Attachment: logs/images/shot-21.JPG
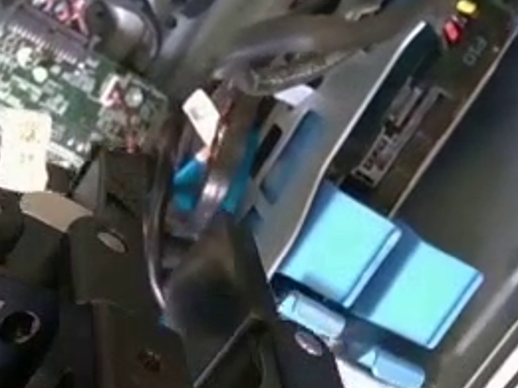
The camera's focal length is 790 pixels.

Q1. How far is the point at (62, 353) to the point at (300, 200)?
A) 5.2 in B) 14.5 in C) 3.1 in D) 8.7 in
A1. A)

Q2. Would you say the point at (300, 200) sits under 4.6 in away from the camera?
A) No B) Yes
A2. A)

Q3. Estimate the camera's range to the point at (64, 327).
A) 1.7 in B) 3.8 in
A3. B)

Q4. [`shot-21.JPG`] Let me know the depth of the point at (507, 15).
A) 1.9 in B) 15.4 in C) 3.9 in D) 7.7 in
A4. D)

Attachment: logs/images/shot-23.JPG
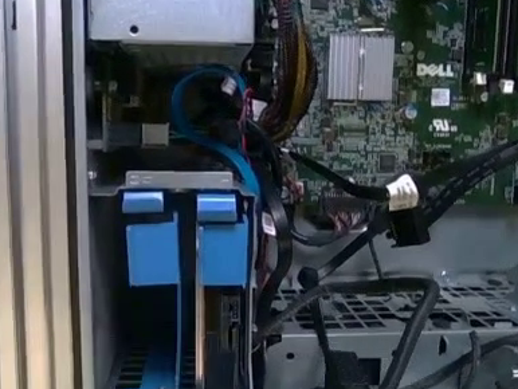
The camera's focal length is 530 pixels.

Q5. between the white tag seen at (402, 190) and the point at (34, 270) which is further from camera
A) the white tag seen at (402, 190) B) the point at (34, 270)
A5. B)

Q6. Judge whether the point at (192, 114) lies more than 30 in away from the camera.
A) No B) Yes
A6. A)

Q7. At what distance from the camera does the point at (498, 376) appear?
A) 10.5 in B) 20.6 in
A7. A)

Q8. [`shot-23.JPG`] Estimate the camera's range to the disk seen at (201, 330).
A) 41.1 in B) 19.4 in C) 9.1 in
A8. C)

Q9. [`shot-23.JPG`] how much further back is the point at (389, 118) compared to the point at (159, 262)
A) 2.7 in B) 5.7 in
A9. B)

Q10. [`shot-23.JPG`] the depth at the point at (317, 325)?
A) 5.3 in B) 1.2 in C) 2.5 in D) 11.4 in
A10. D)

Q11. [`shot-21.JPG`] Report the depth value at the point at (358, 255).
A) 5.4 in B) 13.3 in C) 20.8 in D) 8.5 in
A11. D)

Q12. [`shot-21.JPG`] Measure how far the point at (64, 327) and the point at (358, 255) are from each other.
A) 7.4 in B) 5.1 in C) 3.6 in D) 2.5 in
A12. B)

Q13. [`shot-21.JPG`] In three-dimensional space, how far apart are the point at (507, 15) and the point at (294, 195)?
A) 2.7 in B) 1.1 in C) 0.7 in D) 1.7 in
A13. A)

